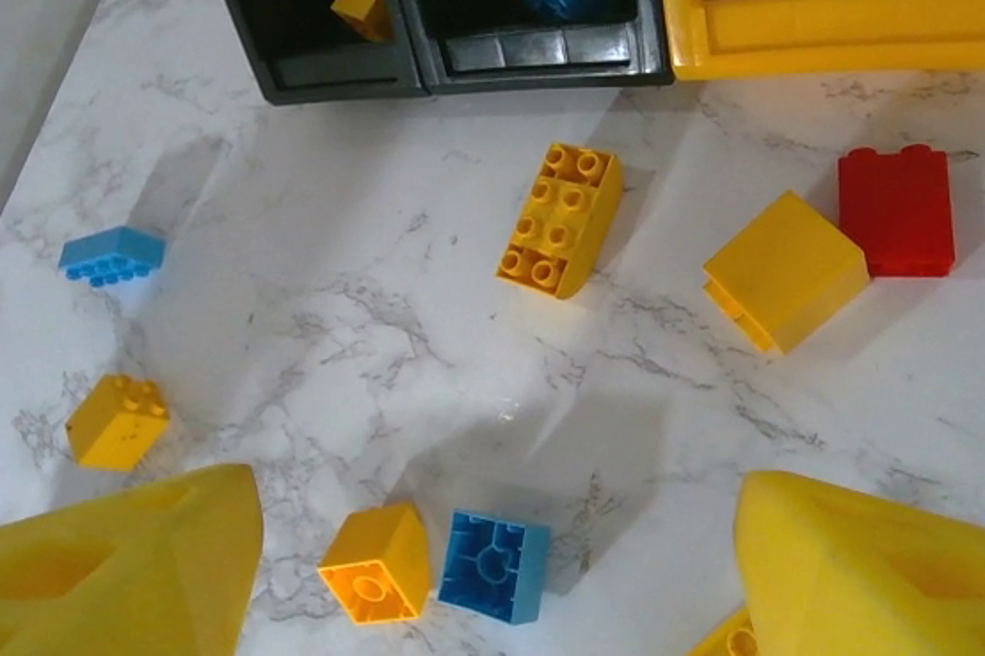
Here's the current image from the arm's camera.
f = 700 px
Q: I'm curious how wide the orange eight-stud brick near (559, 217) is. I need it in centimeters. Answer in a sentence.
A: The span of the orange eight-stud brick near (559, 217) from edge to edge is 3.6 centimeters.
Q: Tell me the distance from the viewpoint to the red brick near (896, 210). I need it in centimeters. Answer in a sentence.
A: In this image, the depth of the red brick near (896, 210) is roughly 22.3 centimeters.
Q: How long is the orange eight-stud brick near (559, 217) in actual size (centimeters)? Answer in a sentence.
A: Tip to tip, the orange eight-stud brick near (559, 217) measures about 6.1 centimeters.
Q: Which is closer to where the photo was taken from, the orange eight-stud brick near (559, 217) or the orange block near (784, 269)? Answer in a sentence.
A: Between the orange eight-stud brick near (559, 217) and the orange block near (784, 269), the one more in the foreground is the orange block.
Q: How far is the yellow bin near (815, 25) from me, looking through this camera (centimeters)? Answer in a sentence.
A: From the lens, the yellow bin near (815, 25) is about 23.5 centimeters away.
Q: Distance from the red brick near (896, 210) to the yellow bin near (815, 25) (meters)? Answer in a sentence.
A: The segment joining the yellow bin near (815, 25) and the red brick near (896, 210) has a length of 0.067 meters.
